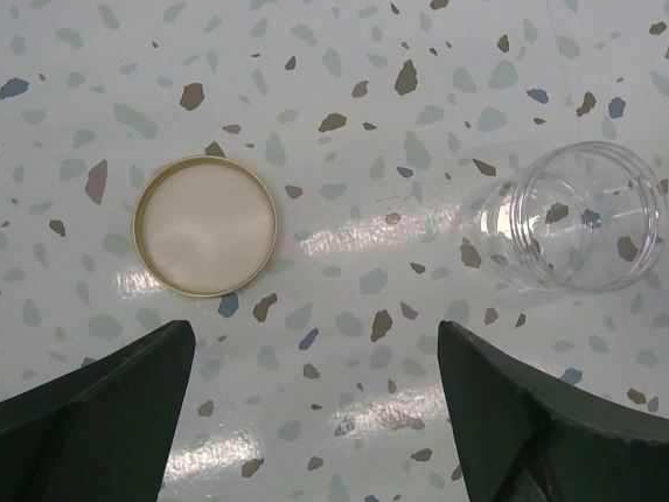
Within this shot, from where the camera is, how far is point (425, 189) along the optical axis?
297 mm

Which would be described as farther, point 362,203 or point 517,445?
point 362,203

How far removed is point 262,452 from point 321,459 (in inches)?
1.44

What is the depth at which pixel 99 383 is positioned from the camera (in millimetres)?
92

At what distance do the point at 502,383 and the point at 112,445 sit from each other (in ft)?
0.266

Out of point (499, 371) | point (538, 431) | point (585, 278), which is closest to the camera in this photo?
point (538, 431)

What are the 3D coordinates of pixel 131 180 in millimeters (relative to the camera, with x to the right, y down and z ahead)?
(-127, -44, 284)

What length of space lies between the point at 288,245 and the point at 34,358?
16.6 cm

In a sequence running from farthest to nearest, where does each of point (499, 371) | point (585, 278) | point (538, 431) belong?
point (585, 278) > point (499, 371) > point (538, 431)

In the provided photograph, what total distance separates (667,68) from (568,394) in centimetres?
33.9

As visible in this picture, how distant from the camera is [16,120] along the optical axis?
28.3 centimetres

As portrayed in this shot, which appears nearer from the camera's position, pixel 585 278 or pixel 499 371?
pixel 499 371

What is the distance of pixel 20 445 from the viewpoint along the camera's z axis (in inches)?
2.61

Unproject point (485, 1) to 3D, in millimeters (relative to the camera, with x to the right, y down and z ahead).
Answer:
(104, -172, 312)

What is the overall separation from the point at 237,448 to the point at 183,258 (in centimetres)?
12.0

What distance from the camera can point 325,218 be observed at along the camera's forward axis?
0.290 metres

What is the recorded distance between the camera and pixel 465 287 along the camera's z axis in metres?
0.293

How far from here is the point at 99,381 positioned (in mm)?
93

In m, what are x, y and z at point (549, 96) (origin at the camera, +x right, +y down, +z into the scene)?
(0.147, -0.106, 0.309)

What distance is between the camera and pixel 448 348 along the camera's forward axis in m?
0.133

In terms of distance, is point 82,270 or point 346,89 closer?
point 82,270

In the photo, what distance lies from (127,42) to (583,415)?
0.322 meters

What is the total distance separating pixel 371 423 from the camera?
0.920 ft
